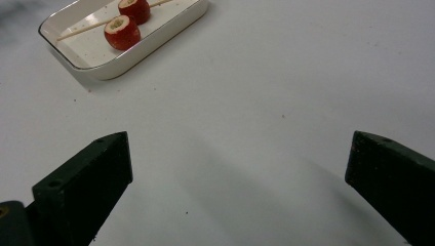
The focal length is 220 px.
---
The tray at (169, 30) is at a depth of 197 millimeters.
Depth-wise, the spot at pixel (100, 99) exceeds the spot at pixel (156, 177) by 50 millimeters.
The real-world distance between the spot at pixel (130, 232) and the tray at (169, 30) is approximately 160 millimeters.
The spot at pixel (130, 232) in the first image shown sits 113 millimeters from the camera.
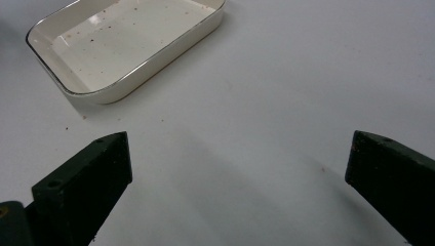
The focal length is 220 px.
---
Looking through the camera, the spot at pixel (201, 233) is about 103 millimeters away.
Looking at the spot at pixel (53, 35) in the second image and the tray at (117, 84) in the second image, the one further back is the spot at pixel (53, 35) in the second image.
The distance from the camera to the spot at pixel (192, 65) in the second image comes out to 171 millimeters.
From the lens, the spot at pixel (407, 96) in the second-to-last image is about 127 millimeters away.
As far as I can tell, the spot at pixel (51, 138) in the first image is 163 millimeters from the camera.
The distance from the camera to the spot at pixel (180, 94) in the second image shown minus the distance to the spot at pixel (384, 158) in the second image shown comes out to 86 millimeters.
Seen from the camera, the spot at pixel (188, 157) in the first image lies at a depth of 132 millimeters.
